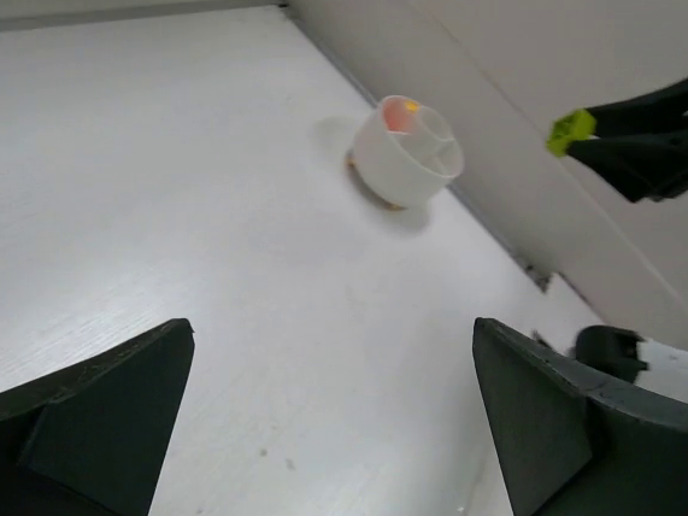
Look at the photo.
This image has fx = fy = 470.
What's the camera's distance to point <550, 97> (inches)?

29.8 inches

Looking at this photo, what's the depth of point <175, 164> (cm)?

52.3 centimetres

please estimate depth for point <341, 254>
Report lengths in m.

0.592 metres

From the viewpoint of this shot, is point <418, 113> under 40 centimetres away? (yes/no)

no

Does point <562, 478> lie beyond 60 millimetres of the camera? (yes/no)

yes

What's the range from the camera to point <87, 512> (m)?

0.090 metres

